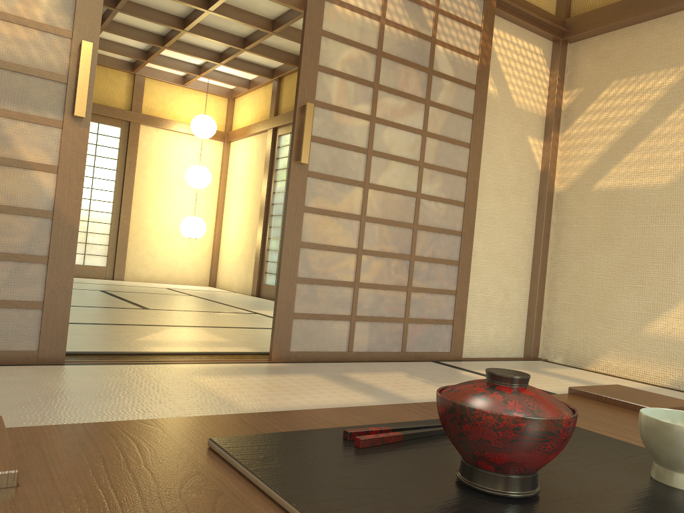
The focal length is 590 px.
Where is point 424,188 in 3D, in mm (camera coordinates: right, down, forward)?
(478, -397, 3434)

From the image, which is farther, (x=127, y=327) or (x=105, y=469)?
(x=127, y=327)

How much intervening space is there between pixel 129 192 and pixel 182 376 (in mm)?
6522

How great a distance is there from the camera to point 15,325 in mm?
2295

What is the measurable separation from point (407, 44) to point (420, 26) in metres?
0.15

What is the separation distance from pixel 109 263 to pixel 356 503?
8.48 metres

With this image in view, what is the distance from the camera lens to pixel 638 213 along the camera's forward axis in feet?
12.0

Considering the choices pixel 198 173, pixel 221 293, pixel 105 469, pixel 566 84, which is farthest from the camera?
pixel 198 173

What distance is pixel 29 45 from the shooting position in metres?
2.28

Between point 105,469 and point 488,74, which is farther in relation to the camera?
point 488,74

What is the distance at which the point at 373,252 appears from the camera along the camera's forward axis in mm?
3241

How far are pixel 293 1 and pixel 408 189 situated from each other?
314 cm

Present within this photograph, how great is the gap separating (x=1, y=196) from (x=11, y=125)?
0.27 meters

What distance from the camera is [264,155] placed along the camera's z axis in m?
8.03

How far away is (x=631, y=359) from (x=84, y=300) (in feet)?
13.6

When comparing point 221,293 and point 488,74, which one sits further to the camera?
point 221,293

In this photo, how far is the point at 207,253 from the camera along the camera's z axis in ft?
29.5

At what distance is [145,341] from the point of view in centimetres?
313

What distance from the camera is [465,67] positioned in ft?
11.7

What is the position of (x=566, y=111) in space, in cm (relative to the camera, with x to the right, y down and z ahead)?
(157, -101, 416)

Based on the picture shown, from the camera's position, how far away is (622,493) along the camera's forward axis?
44 cm

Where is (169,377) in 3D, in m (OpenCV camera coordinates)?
(-0.67, 0.47, 2.32)

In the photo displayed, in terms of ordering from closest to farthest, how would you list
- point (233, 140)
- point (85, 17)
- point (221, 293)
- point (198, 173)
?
1. point (85, 17)
2. point (221, 293)
3. point (198, 173)
4. point (233, 140)
